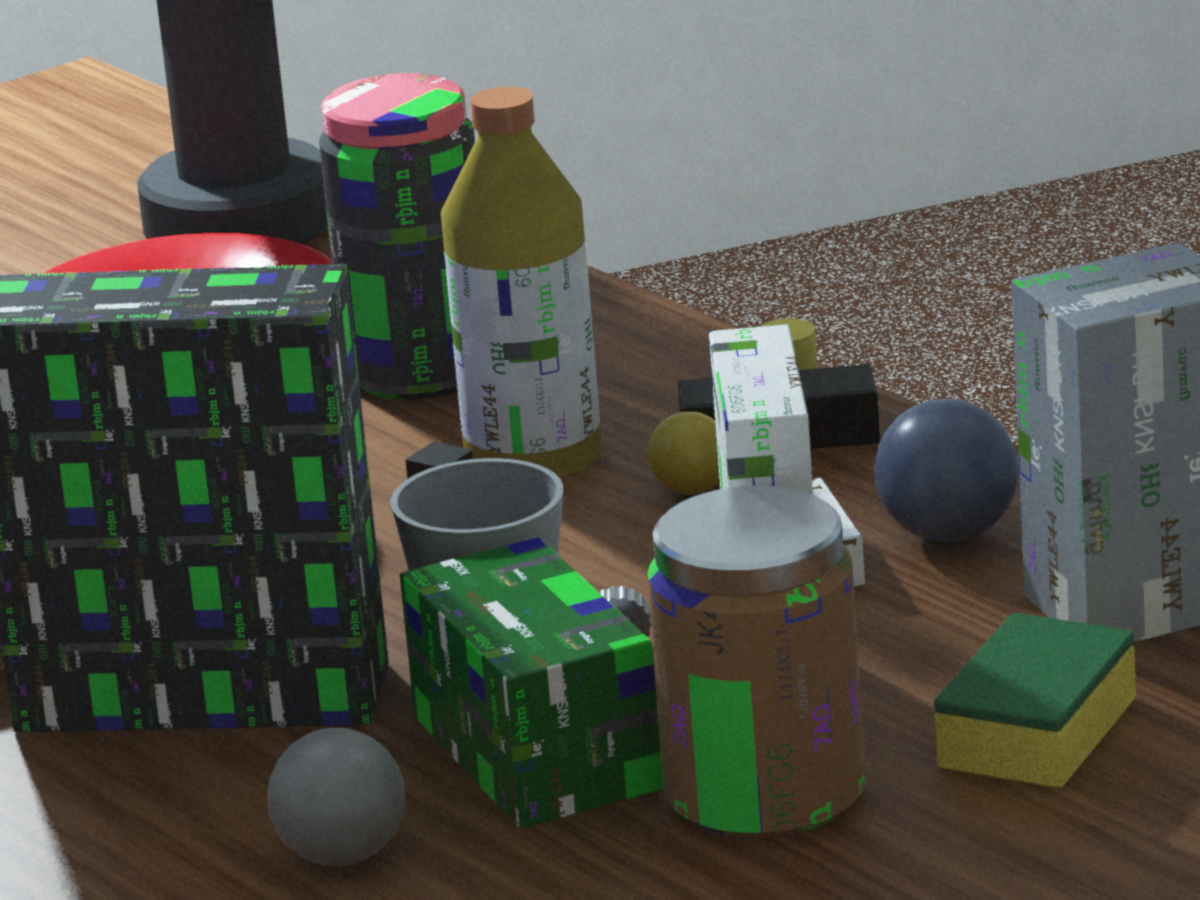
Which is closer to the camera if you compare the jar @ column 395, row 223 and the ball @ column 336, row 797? the ball
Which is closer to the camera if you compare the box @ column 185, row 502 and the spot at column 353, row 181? the box @ column 185, row 502
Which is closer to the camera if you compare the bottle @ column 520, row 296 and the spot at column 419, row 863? the spot at column 419, row 863
